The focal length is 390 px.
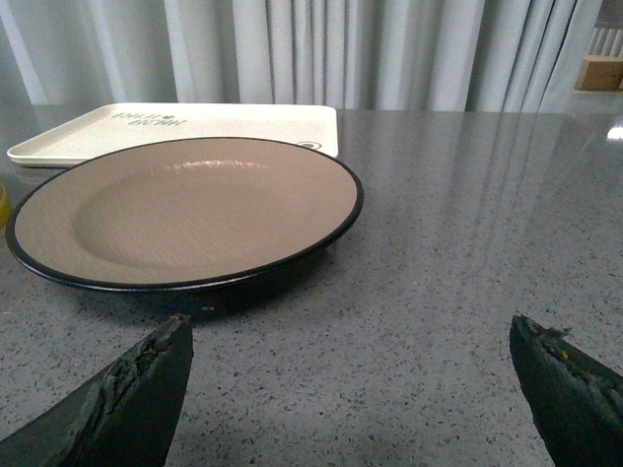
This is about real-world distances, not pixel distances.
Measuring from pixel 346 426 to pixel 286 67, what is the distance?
62.6 centimetres

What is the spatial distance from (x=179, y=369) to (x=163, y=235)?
0.206 m

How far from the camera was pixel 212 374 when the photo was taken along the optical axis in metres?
0.192

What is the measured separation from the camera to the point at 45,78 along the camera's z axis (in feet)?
2.290

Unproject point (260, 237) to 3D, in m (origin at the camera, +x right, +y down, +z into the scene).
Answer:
(-0.035, 0.003, 0.270)

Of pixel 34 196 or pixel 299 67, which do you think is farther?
pixel 299 67

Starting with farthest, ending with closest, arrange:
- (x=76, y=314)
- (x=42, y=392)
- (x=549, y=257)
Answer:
1. (x=549, y=257)
2. (x=76, y=314)
3. (x=42, y=392)

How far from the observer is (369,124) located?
1.971 ft

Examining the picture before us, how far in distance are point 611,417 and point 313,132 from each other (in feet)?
1.714

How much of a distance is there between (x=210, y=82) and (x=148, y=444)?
0.707 meters

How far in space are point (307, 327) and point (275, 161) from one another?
17.1 cm

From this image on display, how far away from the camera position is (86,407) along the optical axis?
0.216 feet

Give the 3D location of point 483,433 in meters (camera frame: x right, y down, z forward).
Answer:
(0.073, 0.086, 0.165)

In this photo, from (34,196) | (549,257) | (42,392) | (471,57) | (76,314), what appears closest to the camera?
(42,392)

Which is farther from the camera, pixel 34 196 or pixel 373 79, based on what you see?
pixel 373 79

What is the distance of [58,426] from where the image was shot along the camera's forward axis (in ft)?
0.203

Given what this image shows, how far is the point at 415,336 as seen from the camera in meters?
0.215

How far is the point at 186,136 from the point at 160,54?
0.838ft

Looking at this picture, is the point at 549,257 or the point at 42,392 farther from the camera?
the point at 549,257

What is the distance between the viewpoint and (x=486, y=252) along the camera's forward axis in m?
0.292

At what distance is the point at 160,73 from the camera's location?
71.2 centimetres

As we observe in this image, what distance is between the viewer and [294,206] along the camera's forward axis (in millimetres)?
300

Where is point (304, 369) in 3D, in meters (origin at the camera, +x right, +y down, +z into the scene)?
(-0.004, 0.068, 0.194)
